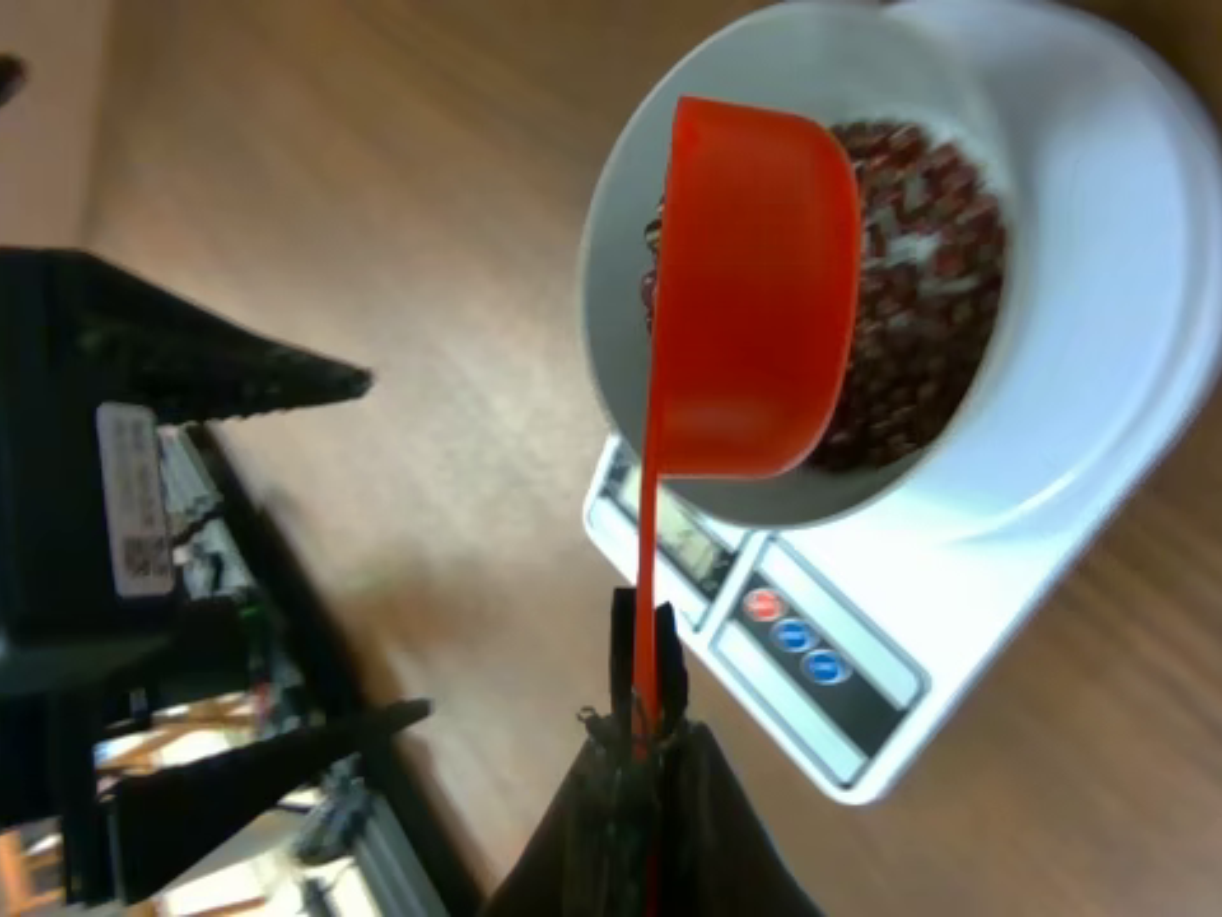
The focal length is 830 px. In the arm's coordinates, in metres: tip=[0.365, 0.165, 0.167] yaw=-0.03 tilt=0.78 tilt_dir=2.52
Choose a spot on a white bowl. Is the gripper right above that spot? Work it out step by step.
White bowl: pixel (821, 62)
Going straight down, the gripper lands at: (1046, 580)
Gap right in the picture ~ -0.040 m
Gap up in the picture ~ 0.128 m
Picture right, in the arm's axes = (cos(yaw), sin(yaw)) = (cos(-0.03), sin(-0.03)) = (1.000, -0.030)
Picture up, in the arm's axes = (-sin(yaw), cos(yaw)) = (0.030, 1.000)
Move = gap right * picture right + gap up * picture up = -0.040 * (1.000, -0.030) + 0.128 * (0.030, 1.000) = (-0.036, 0.129) m
Goal = tip + move = (0.365, 0.165) + (-0.036, 0.129) = (0.329, 0.294) m
Length of the move = sqrt((-0.036)**2 + 0.129**2) = 0.134 m
Lined up (within 0.02 m)? 0.134 >= 0.02, so no
